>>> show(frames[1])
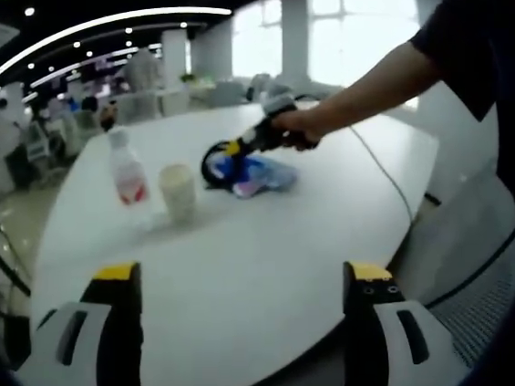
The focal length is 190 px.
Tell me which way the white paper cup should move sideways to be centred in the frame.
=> Right.
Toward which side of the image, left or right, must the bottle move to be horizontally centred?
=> Right.
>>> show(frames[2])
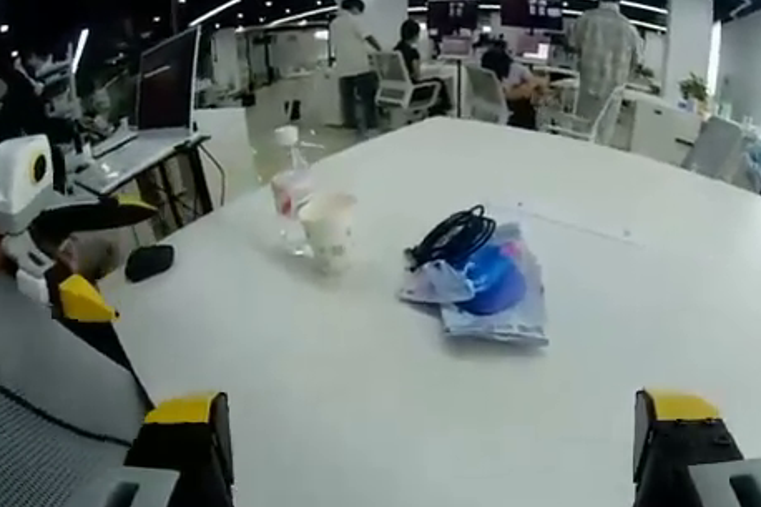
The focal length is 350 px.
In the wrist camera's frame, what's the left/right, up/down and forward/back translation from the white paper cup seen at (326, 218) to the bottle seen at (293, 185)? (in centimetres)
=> Left 5.7 cm / up 4.7 cm / forward 3.1 cm.
